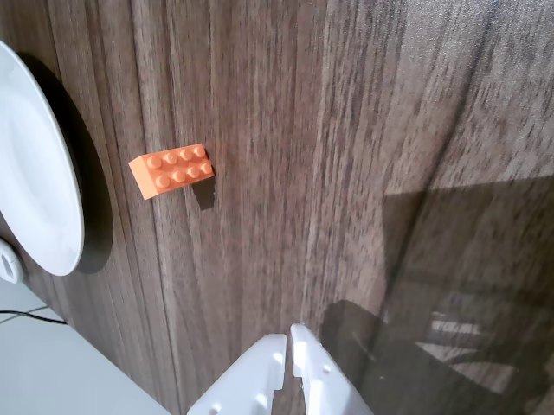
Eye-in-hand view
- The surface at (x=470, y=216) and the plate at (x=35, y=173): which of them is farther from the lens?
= plate at (x=35, y=173)
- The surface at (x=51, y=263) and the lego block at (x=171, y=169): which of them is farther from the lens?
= surface at (x=51, y=263)
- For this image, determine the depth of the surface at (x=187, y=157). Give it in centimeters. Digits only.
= 13.2
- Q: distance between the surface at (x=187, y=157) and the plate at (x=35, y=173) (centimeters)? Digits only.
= 20.8
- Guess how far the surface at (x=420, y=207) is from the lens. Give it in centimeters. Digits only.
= 9.7
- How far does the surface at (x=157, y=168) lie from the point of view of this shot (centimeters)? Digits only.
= 11.9
